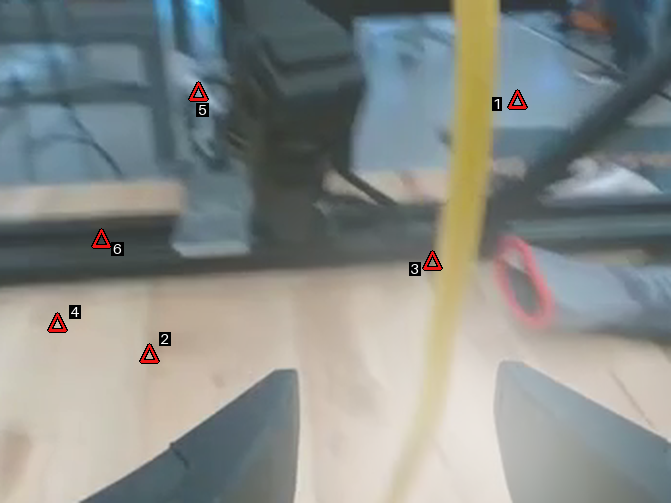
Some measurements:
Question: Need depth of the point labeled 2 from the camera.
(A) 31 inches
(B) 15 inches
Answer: (B) 15 inches

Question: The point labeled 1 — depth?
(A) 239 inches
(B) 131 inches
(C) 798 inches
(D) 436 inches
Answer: (B) 131 inches

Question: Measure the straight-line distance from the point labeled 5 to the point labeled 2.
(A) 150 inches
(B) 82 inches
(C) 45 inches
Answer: (B) 82 inches

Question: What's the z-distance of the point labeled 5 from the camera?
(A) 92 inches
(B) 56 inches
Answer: (A) 92 inches

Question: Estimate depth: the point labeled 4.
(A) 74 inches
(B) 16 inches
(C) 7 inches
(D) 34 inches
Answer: (B) 16 inches

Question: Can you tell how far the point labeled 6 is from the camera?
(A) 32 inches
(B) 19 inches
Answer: (B) 19 inches

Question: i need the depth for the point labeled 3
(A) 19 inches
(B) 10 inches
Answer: (A) 19 inches

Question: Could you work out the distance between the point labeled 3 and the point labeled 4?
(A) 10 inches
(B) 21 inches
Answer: (A) 10 inches

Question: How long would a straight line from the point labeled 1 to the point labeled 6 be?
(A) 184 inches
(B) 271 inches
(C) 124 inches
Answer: (C) 124 inches

